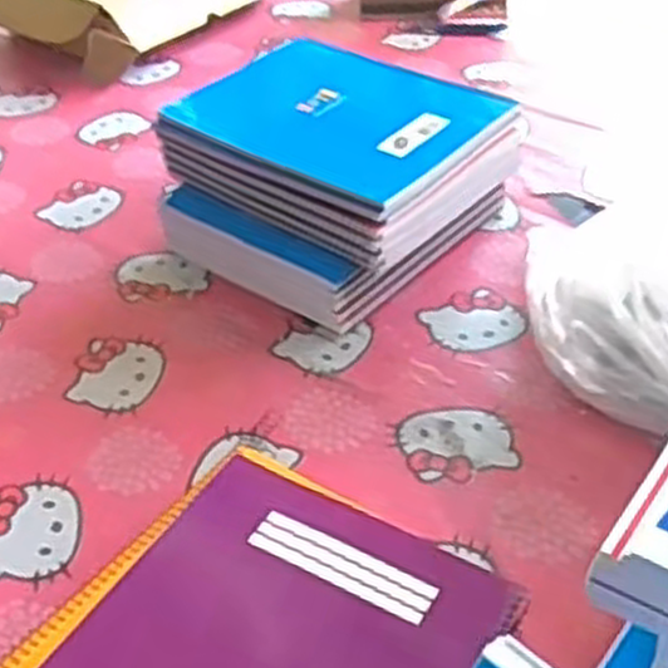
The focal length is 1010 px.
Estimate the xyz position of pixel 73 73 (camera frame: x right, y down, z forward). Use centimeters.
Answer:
(-32.0, -32.0, 122.9)

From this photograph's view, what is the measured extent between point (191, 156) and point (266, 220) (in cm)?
9.2

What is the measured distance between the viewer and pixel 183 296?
2.868ft

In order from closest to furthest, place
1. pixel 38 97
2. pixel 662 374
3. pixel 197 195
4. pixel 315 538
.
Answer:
pixel 315 538, pixel 662 374, pixel 197 195, pixel 38 97

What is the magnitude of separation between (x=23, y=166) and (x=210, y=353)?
0.395m

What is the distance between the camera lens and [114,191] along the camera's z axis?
1.019 metres

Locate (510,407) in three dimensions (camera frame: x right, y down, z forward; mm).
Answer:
(132, 55, 752)

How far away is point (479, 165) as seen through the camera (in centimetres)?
85.2

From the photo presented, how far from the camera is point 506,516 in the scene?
67.5cm

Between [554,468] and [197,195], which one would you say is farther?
[197,195]

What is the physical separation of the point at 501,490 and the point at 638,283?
0.598 ft

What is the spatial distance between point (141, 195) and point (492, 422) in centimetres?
46.0

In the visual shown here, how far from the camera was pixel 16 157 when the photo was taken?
1081 mm

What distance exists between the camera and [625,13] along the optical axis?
6.358ft

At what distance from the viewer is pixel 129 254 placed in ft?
3.053

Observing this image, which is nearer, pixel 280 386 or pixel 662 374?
pixel 662 374

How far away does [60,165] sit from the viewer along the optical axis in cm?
105.8

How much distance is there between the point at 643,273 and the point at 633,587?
1.081 feet

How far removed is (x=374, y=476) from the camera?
0.705m

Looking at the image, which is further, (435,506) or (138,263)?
(138,263)

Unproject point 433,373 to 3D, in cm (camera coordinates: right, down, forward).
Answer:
(7.8, 3.1, 78.6)

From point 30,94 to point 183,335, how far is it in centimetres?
52.4

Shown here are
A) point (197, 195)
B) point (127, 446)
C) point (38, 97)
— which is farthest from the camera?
point (38, 97)
